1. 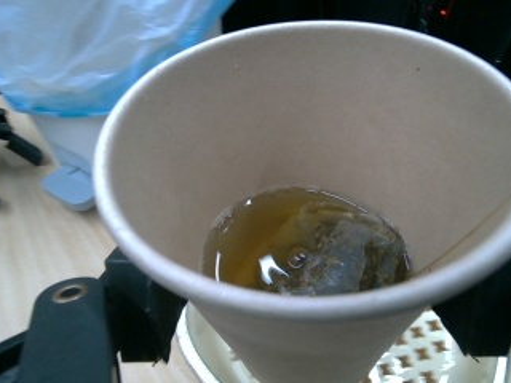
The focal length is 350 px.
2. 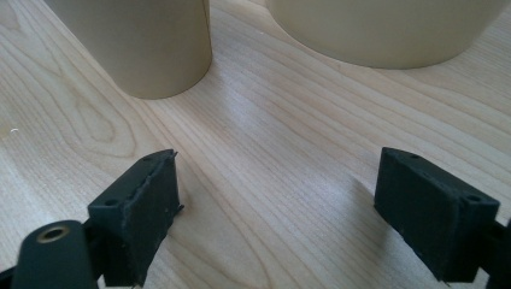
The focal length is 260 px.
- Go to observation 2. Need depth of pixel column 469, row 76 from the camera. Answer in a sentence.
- The estimated depth of pixel column 469, row 76 from the camera is 0.133 meters.
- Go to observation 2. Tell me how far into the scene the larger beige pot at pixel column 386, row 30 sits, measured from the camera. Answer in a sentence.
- As far as I can tell, the larger beige pot at pixel column 386, row 30 is 0.116 meters from the camera.
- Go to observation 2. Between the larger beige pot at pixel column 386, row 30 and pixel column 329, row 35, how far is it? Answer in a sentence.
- The estimated distance from the larger beige pot at pixel column 386, row 30 to pixel column 329, row 35 is 0.025 meters.
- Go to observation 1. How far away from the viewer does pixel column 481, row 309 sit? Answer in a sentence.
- Pixel column 481, row 309 appears at a camera distance of 0.068 meters.
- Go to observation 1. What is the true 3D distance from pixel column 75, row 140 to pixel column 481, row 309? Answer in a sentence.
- In the real scene, pixel column 75, row 140 and pixel column 481, row 309 are separated by 0.335 meters, point to point.
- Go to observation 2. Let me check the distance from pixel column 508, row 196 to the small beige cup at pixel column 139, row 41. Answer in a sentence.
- The distance separating pixel column 508, row 196 and the small beige cup at pixel column 139, row 41 is roughly 0.153 meters.
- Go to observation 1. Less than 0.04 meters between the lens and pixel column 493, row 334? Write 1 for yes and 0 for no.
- 0
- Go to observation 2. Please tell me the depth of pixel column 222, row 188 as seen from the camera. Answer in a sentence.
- As far as I can tell, pixel column 222, row 188 is 0.104 meters from the camera.
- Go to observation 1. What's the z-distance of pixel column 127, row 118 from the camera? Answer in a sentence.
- The camera is separated from pixel column 127, row 118 by 0.070 meters.
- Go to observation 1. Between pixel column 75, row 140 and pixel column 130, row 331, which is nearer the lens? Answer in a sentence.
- From the camera's viewpoint, the closer of pixel column 130, row 331 and pixel column 75, row 140 is pixel column 130, row 331.
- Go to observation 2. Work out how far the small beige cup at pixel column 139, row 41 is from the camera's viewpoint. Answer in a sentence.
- As far as I can tell, the small beige cup at pixel column 139, row 41 is 0.095 meters from the camera.
